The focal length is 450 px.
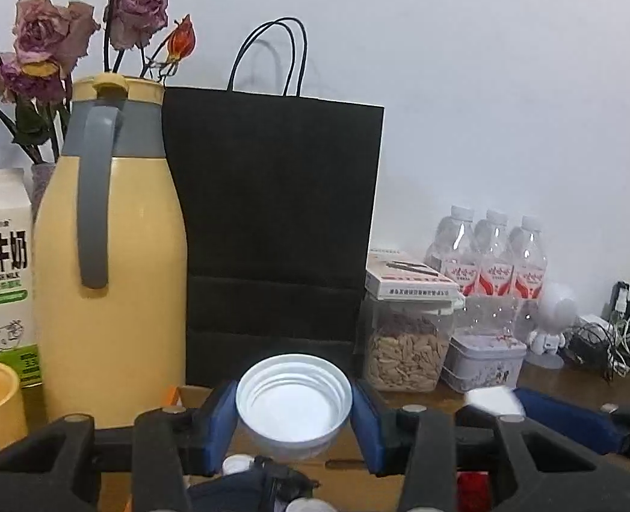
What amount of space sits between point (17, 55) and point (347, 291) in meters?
0.408

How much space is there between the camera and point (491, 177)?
2.073 feet

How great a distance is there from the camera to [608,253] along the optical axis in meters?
0.709

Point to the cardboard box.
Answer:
[342,451]

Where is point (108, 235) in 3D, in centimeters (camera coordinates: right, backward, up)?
(-14.8, -29.9, 1.6)

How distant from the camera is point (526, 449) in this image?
0.086m

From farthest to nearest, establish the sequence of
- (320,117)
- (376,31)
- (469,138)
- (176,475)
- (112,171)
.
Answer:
(469,138), (376,31), (320,117), (112,171), (176,475)

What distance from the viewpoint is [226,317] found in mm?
482

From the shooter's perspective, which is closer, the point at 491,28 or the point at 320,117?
the point at 320,117

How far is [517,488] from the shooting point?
0.212 feet

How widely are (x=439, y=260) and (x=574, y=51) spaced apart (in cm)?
44.6

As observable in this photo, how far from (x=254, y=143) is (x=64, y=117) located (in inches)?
8.17

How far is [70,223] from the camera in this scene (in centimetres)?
29.3

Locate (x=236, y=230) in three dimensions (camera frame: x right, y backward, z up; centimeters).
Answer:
(-8.3, -47.1, 2.7)

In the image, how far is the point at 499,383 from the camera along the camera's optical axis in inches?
21.34

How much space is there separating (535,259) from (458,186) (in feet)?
0.541

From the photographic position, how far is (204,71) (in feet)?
1.725

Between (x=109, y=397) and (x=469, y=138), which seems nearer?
(x=109, y=397)
